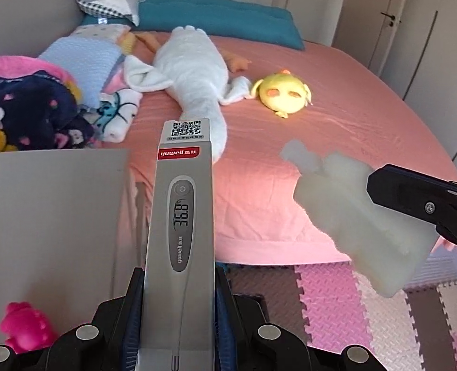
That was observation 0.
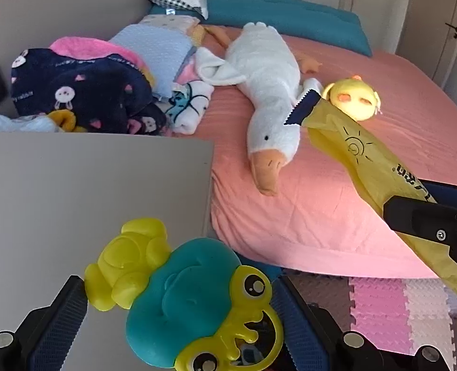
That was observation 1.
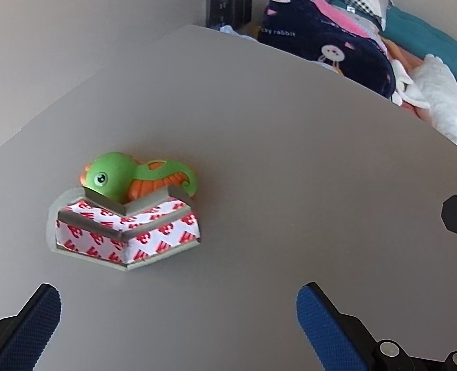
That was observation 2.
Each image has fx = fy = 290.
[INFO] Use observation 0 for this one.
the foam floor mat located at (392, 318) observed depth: 1038 mm.
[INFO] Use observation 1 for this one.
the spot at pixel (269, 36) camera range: 1028 mm.
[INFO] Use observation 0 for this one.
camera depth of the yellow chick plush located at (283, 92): 1013 mm.
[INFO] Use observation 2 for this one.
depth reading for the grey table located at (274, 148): 248 mm.
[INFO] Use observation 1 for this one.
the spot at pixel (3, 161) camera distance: 283 mm.
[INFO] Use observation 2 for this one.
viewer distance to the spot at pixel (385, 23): 1372 mm.
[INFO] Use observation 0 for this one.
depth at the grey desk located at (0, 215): 234 mm.
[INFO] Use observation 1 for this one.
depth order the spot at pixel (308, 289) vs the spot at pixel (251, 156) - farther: The spot at pixel (308, 289).
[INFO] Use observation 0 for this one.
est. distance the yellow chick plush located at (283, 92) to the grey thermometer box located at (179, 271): 1006 mm.
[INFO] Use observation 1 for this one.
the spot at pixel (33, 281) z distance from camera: 192 mm.
